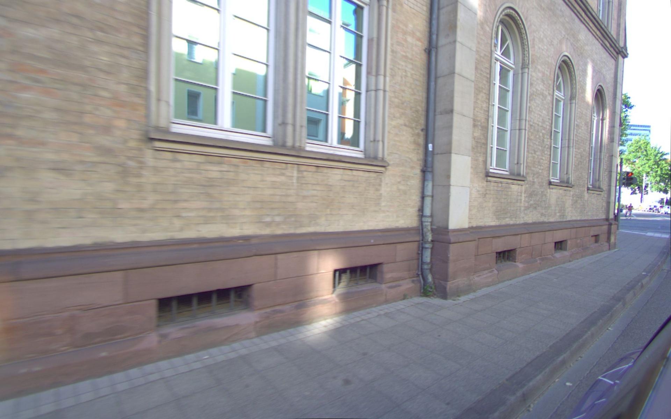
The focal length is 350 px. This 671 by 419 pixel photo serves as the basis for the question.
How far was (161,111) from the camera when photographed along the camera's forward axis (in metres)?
2.81

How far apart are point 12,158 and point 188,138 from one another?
1.11m

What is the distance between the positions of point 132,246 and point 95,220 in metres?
0.31

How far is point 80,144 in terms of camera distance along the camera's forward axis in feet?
8.08

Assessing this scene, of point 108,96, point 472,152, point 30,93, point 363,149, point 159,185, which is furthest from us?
point 472,152

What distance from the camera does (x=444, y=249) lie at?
4824 mm

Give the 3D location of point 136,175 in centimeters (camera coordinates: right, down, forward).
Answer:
(-151, -23, 270)

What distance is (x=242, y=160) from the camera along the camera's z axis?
3266mm

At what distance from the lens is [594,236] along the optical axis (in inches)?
378

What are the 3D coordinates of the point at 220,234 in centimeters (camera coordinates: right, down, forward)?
(-101, 26, 317)

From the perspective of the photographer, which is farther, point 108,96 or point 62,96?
point 108,96

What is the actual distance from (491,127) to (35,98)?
5.72 meters

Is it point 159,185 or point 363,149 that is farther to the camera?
point 363,149

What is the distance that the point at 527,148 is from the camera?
21.6 feet

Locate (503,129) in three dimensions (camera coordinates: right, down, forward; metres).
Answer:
(3.39, -1.45, 6.83)

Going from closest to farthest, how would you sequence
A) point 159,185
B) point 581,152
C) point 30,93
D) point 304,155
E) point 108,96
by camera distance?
point 30,93 → point 108,96 → point 159,185 → point 304,155 → point 581,152

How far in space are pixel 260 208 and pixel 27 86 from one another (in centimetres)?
189

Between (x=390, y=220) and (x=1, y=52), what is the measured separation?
3935 mm

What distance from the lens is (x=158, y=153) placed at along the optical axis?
2796mm

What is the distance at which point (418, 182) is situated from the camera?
5.02 meters

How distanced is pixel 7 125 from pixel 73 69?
551 mm

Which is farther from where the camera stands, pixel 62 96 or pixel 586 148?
pixel 586 148

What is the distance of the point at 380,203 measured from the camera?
4.52 meters
